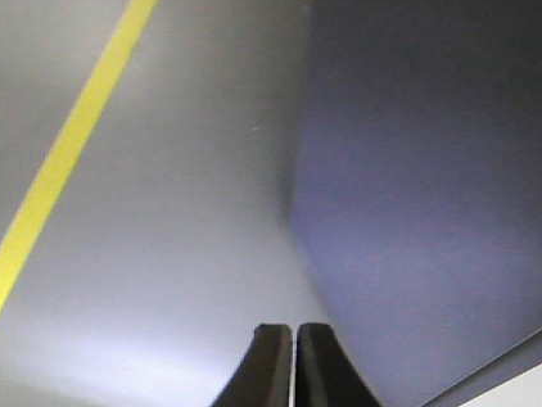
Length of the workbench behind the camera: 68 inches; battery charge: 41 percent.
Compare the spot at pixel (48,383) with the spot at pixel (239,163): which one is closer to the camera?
the spot at pixel (48,383)

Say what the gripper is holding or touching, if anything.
Nothing that can be seen.

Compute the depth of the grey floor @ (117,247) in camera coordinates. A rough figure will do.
1148 mm

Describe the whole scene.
A smooth grey floor fills much of the view, with a yellow stripe running diagonally across the left side. A large, dark blue-purple surface takes up the right side, and black gripper fingers show at the bottom. The picture is somewhat blurry, with brighter light toward the bottom left.

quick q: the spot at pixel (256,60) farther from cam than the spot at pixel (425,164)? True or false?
true

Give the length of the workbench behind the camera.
The workbench behind the camera is 68 inches long.

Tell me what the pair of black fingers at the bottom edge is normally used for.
They are normally used to grasp and hold objects.

